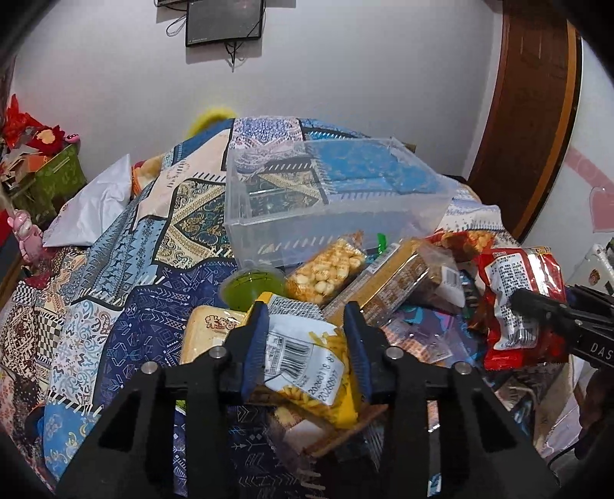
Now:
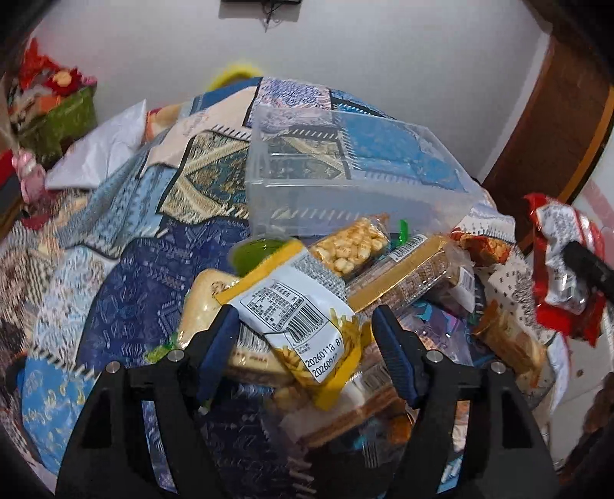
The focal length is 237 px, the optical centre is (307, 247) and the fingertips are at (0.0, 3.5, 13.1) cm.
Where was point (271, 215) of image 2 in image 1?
[257, 251]
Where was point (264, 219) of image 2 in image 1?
[250, 255]
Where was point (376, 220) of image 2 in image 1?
[351, 239]
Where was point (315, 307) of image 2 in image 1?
[296, 339]
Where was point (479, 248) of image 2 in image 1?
[461, 244]
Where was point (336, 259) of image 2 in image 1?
[316, 283]
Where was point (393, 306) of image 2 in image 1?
[376, 315]
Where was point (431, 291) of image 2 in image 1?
[415, 295]
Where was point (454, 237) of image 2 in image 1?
[434, 238]
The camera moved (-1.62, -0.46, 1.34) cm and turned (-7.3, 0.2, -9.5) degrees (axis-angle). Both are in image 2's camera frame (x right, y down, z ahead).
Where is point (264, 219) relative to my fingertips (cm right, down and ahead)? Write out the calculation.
Same point in image 1: (250, 255)
Lens distortion: too large to triangulate
Depth ≈ 20.3 cm
Right of the camera ≈ -3.8 cm
Down from the camera ≈ -2.5 cm
From the fingertips = (right, down, depth) - fingertips = (-3.8, -2.5, 20.3) - (0.0, 3.5, 13.1) = (-3.8, -6.0, 7.2) cm
Between the fingers? no
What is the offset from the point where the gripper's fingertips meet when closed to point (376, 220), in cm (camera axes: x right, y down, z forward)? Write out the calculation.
Same point in image 1: (351, 239)
Lens distortion: too large to triangulate
Depth ≈ 19.4 cm
Right of the camera ≈ 5.9 cm
Down from the camera ≈ -2.3 cm
From the fingertips = (right, down, depth) - fingertips = (5.9, -2.3, 19.4) - (0.0, 3.5, 13.1) = (5.9, -5.8, 6.3) cm
Between the fingers? no
